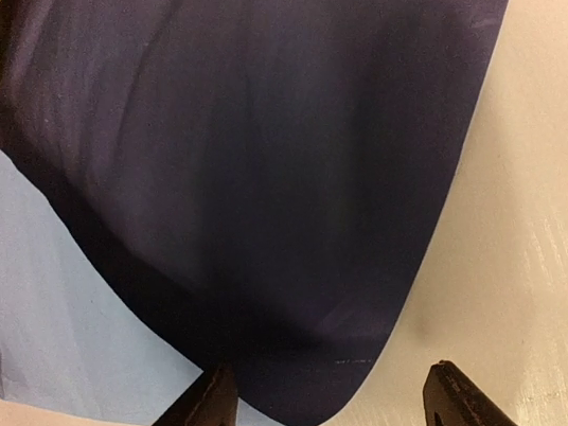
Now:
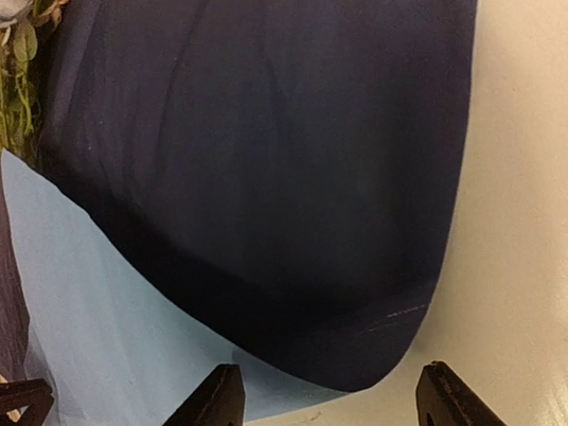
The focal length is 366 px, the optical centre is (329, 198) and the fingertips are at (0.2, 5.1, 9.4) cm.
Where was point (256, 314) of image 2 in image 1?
[210, 336]
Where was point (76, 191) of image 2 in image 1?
[29, 166]
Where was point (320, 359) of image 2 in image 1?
[267, 388]
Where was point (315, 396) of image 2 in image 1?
[261, 425]
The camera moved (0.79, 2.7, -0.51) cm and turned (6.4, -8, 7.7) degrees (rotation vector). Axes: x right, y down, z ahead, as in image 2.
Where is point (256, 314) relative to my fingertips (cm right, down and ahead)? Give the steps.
In image 1: (210, 336)
Lens distortion: too large to triangulate
Estimated depth ≈ 13.1 cm
Right of the camera ≈ -2.7 cm
Down from the camera ≈ 4.3 cm
From the fingertips = (right, down, depth) − fingertips = (-2.7, 4.3, 13.1) − (0.2, 5.1, 9.4) = (-2.9, -0.8, 3.7) cm
Is that point where the fingertips would close? no
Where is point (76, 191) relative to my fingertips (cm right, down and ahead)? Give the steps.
In image 1: (29, 166)
Lens distortion: significant, but it mostly cancels in the depth
With the camera's turn undone = (29, 166) rotated by (-6.4, 8, -7.7) degrees = (107, 241)
Parallax in y = 241 − 191 = 50 px
Pixels from centre = 241 − 198 = 43 px
Depth = (focal length × move down − pixels from centre × move ahead) / parallax = (366 × 2.7 − 43 × (-0.51)) / 50 = (988.2 − (-21.93)) / 50 = 1010.13 / 50 = 20.2 cm
Right of the camera ≈ -16.7 cm
Down from the camera ≈ -0.5 cm
From the fingertips = (right, down, depth) − fingertips = (-16.7, -0.5, 20.2) − (0.2, 5.1, 9.4) = (-16.9, -5.6, 10.8) cm
Is that point where the fingertips would close? no
